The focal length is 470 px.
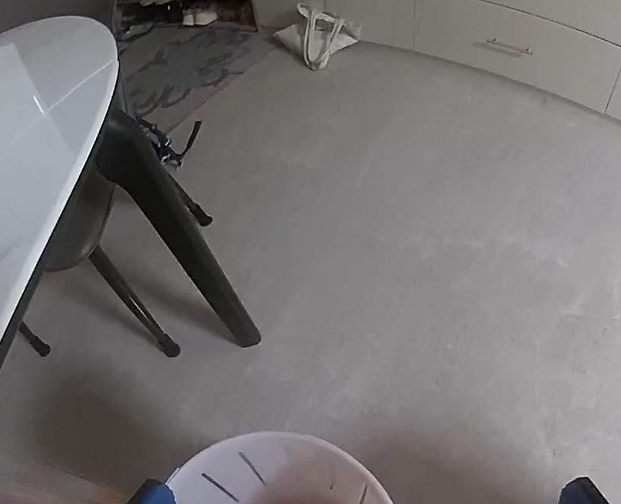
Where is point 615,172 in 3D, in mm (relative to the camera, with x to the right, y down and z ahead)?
(988, -316, 1338)

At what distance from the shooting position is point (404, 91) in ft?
5.54

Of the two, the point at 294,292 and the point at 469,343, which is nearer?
the point at 469,343

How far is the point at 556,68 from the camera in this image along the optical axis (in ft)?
4.90

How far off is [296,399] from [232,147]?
3.071 ft

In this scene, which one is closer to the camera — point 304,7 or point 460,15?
point 460,15

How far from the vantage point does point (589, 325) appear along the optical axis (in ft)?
3.32

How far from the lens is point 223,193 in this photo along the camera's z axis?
1451 mm

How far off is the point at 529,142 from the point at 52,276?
1.59 metres

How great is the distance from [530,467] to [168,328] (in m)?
0.92

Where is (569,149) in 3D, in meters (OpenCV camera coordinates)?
(0.850, -0.387, 1.420)

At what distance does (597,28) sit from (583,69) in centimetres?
18.6

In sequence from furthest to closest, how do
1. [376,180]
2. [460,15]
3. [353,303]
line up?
[460,15], [376,180], [353,303]

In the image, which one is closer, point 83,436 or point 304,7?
point 83,436

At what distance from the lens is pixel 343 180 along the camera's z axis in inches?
55.49

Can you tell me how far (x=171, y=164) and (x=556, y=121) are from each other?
1351 millimetres

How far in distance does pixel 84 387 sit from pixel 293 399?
55.7 cm

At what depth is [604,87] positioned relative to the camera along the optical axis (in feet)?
4.64

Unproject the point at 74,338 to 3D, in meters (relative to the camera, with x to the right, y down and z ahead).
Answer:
(-0.659, 0.207, 1.192)

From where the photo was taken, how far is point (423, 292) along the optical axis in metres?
1.13

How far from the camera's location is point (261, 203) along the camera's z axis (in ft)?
4.58

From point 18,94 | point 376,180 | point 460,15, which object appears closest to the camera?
point 18,94

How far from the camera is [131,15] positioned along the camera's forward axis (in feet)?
8.52
